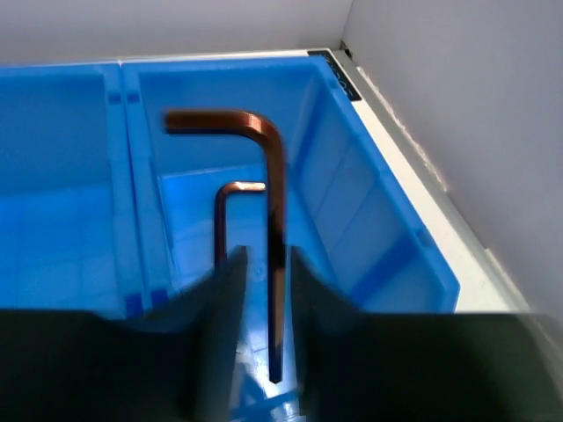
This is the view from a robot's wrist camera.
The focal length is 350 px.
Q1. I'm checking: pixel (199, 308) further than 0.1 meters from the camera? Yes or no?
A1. No.

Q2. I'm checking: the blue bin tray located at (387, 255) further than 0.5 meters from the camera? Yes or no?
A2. No.

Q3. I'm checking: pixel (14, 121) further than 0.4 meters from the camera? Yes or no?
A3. No.

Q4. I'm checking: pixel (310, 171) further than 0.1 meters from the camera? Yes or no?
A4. Yes.

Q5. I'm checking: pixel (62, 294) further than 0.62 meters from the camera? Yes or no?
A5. No.

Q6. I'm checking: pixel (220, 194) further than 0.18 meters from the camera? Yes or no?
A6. Yes.

